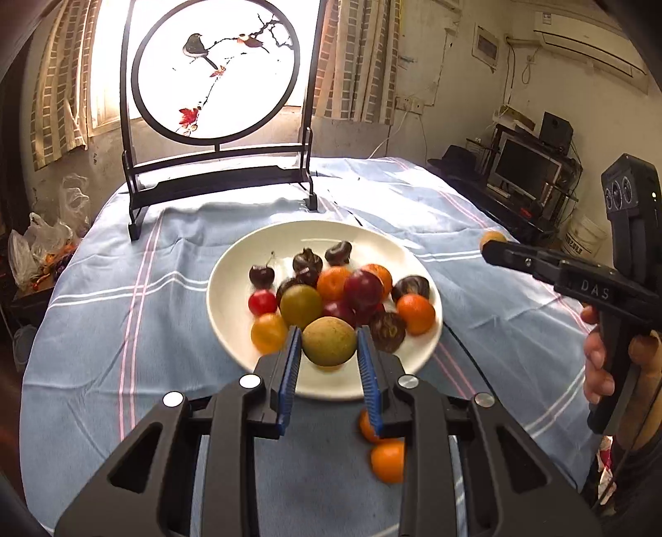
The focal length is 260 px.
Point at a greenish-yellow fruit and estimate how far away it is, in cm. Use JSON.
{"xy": [329, 341], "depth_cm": 11.0}
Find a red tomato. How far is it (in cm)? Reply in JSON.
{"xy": [263, 302], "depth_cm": 24.2}
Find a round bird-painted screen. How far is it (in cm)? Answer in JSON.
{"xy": [216, 74], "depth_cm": 29.9}
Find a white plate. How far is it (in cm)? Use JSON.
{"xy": [231, 290], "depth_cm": 26.6}
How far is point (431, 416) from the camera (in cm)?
5.8
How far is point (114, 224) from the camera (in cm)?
34.9
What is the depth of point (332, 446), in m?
0.170
